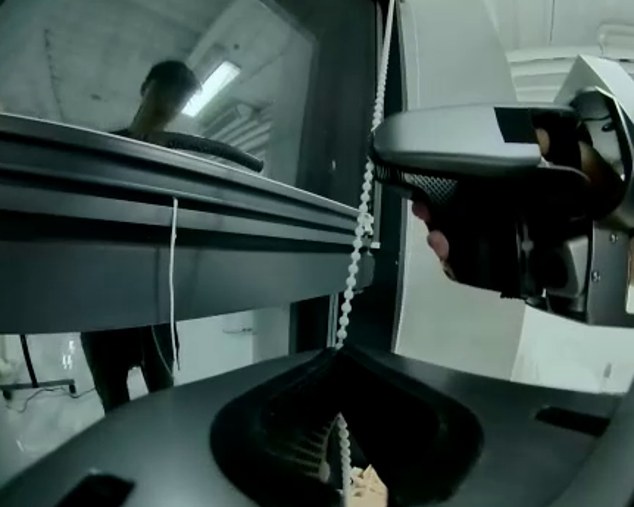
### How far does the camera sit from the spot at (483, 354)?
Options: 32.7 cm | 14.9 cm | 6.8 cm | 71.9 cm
32.7 cm

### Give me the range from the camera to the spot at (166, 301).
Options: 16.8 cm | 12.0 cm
16.8 cm

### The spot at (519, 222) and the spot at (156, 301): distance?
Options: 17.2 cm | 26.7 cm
26.7 cm

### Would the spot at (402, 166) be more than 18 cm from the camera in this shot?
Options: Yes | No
No

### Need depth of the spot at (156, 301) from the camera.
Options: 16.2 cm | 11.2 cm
16.2 cm

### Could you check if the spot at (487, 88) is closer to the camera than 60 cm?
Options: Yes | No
Yes

